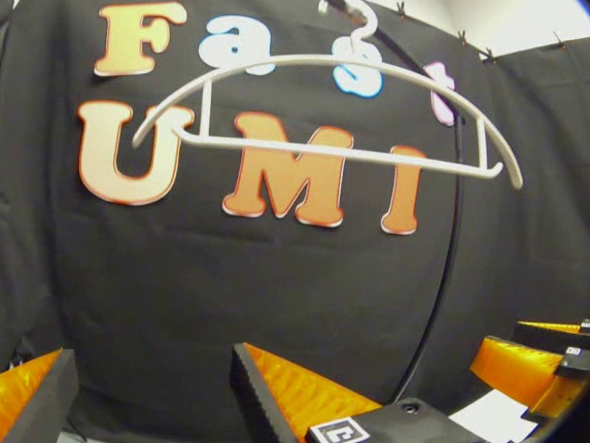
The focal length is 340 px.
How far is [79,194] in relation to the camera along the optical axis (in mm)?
755

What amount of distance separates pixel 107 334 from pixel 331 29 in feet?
4.372

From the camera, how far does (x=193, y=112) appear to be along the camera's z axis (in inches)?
32.61

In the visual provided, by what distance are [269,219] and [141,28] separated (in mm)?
757

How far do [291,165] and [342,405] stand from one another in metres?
0.812

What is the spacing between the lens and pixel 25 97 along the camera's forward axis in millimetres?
651

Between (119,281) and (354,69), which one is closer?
(119,281)

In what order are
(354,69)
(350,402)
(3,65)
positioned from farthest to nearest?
(354,69), (3,65), (350,402)

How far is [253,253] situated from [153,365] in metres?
0.452

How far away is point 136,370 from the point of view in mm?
773

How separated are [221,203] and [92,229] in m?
0.365

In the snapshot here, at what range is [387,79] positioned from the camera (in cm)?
102.1

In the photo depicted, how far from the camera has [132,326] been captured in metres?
0.769

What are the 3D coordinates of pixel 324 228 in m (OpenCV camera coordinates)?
(0.082, 0.020, 0.890)

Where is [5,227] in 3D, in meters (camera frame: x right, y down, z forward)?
(-0.763, 0.029, 0.632)

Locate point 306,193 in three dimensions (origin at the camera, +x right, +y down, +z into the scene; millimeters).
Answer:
(32, -83, 881)

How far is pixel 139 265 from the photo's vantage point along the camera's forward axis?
77.4cm

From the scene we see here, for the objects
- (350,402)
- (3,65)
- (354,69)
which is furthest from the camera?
(354,69)

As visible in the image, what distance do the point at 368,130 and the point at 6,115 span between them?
1100mm

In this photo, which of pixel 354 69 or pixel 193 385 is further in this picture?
pixel 354 69

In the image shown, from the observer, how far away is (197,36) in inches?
32.24

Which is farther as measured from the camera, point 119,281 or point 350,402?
point 119,281

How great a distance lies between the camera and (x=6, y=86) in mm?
608
